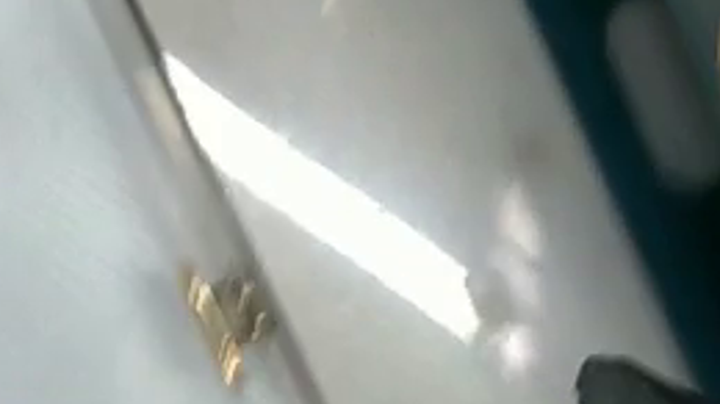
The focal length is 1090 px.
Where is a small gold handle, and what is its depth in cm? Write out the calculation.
Position in the image: (225, 305)
Opposite edges: (199, 332), (262, 302)
Size in pixels = √((262 − 199)² + (332 − 302)²) = 70 px
Physical size ≈ 2.0 cm
Depth = focal length × physical size / size in pixels = 1090 × 2.0 / 70 = 31.1 cm
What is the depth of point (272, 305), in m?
0.308
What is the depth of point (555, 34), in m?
0.365
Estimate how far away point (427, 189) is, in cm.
35.7
